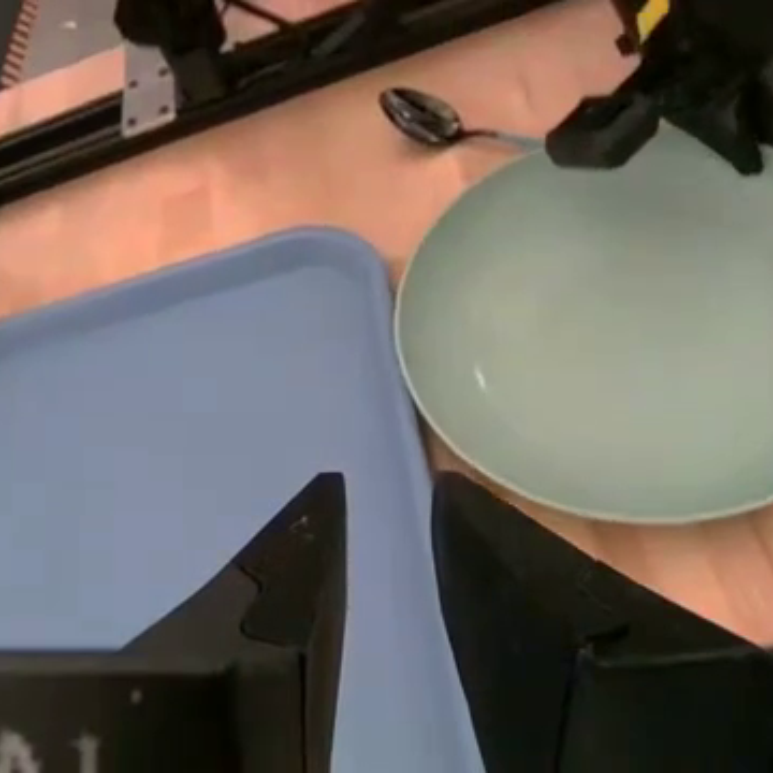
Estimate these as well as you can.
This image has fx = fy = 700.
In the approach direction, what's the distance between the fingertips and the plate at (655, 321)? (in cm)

About 28.3 cm

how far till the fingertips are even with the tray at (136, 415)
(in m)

About 0.333 m

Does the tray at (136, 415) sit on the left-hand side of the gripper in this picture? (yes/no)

Yes

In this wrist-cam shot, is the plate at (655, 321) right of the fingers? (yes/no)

Yes

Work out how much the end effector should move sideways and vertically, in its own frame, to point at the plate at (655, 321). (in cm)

17.4 cm to the right, then 3.9 cm down

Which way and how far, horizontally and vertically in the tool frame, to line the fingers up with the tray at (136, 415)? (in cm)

13.7 cm to the left, then 11.7 cm down

